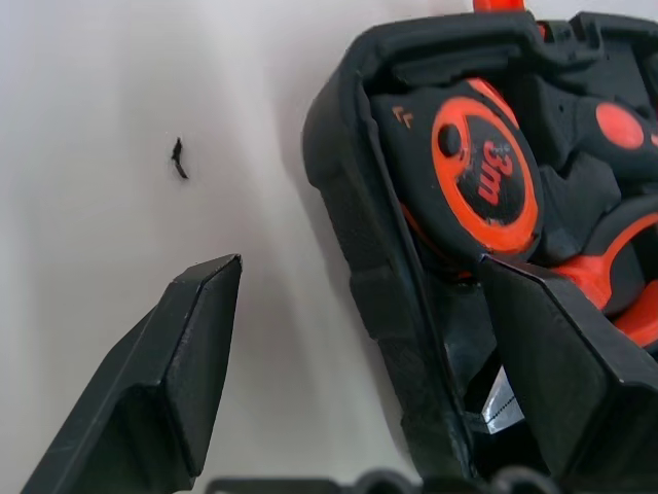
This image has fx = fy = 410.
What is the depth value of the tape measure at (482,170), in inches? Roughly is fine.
Around 5 in.
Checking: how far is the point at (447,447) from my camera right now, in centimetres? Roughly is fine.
Around 10 cm.
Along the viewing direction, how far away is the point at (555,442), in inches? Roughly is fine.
Around 3 in.
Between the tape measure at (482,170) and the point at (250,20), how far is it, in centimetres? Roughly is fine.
Around 9 cm.
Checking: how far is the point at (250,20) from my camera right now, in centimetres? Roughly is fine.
Around 13 cm.
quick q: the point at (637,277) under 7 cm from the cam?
No.
